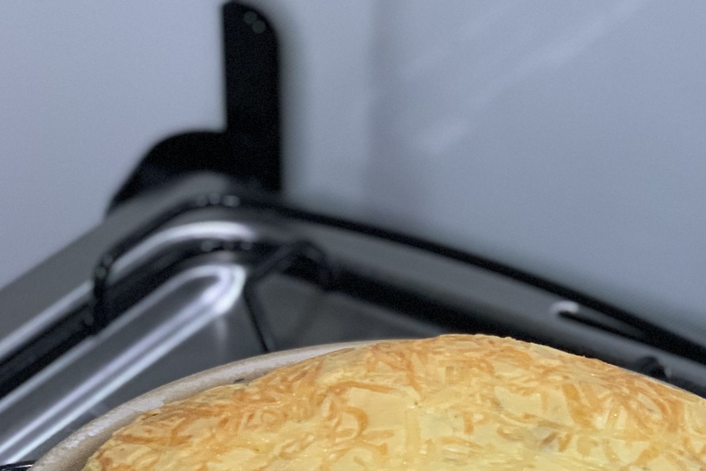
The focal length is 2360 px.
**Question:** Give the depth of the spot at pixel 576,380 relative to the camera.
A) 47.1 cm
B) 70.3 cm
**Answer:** B

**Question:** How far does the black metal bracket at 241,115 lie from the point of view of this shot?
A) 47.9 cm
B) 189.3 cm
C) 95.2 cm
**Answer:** C

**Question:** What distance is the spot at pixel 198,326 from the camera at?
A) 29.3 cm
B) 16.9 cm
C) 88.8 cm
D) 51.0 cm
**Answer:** C

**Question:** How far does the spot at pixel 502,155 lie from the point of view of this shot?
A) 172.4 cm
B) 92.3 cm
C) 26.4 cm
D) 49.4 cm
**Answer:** B

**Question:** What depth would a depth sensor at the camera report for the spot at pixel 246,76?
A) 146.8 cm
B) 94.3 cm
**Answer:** B

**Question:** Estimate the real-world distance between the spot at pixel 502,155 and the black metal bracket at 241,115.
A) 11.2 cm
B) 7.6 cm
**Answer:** A

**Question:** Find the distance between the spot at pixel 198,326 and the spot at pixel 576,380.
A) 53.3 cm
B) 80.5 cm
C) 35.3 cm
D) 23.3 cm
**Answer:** D

